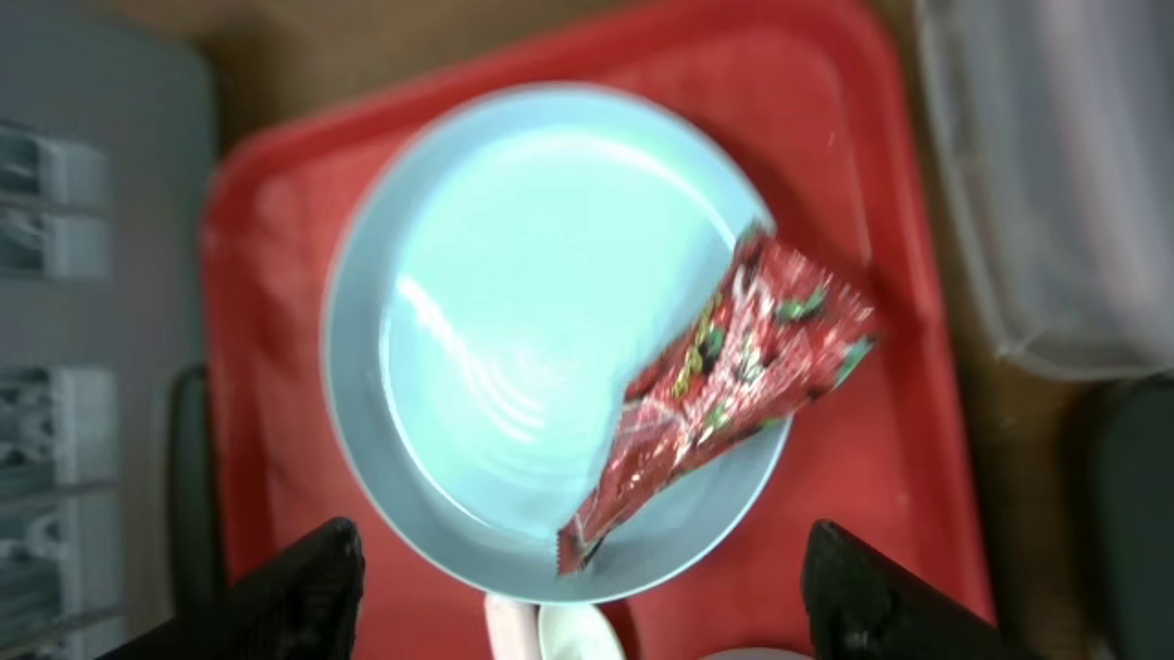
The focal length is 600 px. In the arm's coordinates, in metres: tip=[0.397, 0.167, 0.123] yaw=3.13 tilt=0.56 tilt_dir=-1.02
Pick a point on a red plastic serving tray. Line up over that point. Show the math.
Red plastic serving tray: at (773, 70)
Where the gripper would land: (684, 449)
Gap right in the picture ≈ 0.029 m
Gap up in the picture ≈ 0.129 m
Picture right, in the arm's axes = (cos(yaw), sin(yaw)) = (cos(3.13), sin(3.13)) = (-1.000, 0.012)
Picture up, in the arm's axes = (-sin(yaw), cos(yaw)) = (-0.012, -1.000)
Move = gap right × picture right + gap up × picture up = 0.029 × (-1.000, 0.012) + 0.129 × (-0.012, -1.000) = (-0.031, -0.129) m
New position = tip + move = (0.397, 0.167) + (-0.031, -0.129) = (0.366, 0.038) m
Length of the move = √((-0.031)² + (-0.129)²) = 0.133 m
Lined up before moving (within 0.02 m)? 0.133 ≥ 0.02, so no
